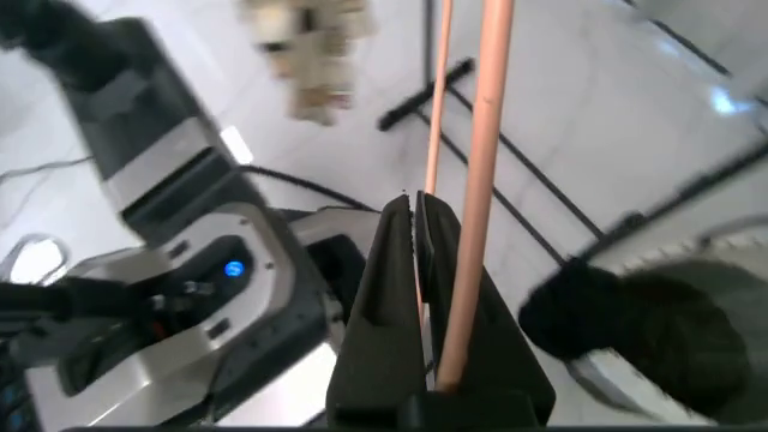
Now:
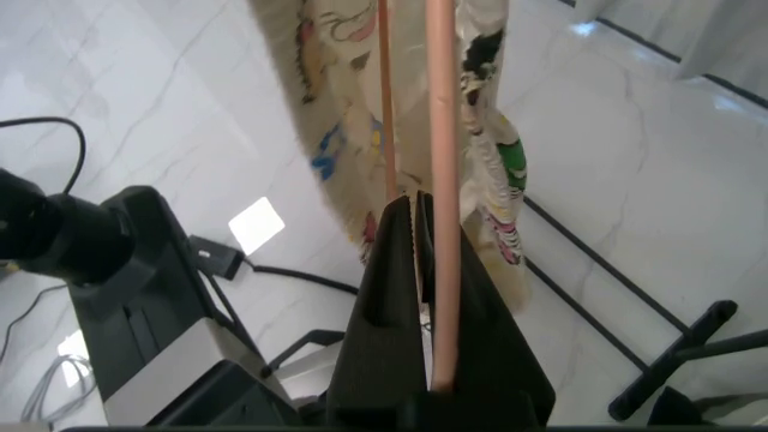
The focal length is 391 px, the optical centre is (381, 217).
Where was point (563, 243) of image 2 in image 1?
[508, 157]
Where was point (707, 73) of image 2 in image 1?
[654, 18]
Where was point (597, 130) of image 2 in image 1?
[551, 60]
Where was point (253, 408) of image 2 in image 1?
[231, 189]
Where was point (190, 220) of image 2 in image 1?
hidden
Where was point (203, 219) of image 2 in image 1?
hidden
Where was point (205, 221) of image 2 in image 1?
hidden
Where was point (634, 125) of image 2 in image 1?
[584, 59]
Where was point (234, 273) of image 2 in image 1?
hidden
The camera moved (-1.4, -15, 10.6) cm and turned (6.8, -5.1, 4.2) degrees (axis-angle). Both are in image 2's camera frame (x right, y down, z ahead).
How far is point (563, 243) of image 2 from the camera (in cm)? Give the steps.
Same point in image 1: (508, 157)
Lens distortion: small
With the camera's turn undone = (508, 157) rotated by (-6.8, 5.1, -4.2) degrees = (543, 192)
Parallax in y = 192 - 243 = -51 px
Pixels from centre = 192 - 217 = -25 px
Depth = (focal length * move down - pixels from centre * move ahead) / parallax = (391 * (-15) - (-25) * 10.6) / (-51) = (-5865 - (-265)) / (-51) = -5600 / (-51) = 109.8 cm
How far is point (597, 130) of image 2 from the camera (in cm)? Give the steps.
Same point in image 1: (551, 60)
Lens distortion: small
With the camera's turn undone = (551, 60) rotated by (-6.8, 5.1, -4.2) degrees = (575, 93)
Parallax in y = 93 - 130 = -37 px
Pixels from centre = 93 - 217 = -124 px
Depth = (focal length * move down - pixels from centre * move ahead) / parallax = (391 * (-15) - (-124) * 10.6) / (-37) = (-5865 - (-1314.4)) / (-37) = -4550.6 / (-37) = 123.0 cm
